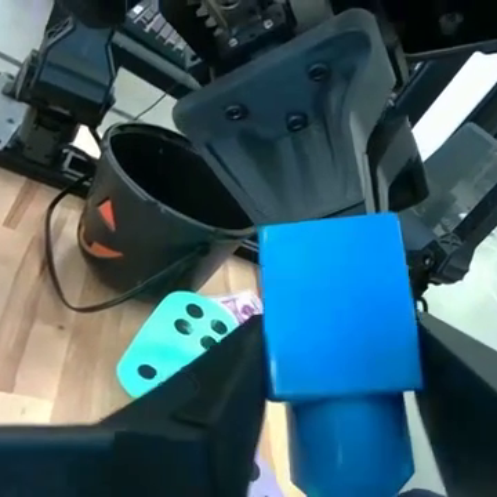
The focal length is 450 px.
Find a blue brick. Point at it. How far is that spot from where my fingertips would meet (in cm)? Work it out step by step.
Where the fingertips would meet: pixel (343, 330), depth ≈ 11.0 cm
Blue brick: pixel (336, 290), depth ≈ 9.3 cm
Ahead = object depth - fingertip depth = 9.3 - 11.0 = -1.7 cm
Right of the fingertips ≈ -0.3 cm
Down from the fingertips ≈ -1.1 cm
Total distance = √(ahead² + right² + down²) = √((-1.7)² + (-0.3)² + (-1.1)²) = 2.0 cm
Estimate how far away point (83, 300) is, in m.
0.44
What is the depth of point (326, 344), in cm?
9.1
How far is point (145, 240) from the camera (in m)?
0.41
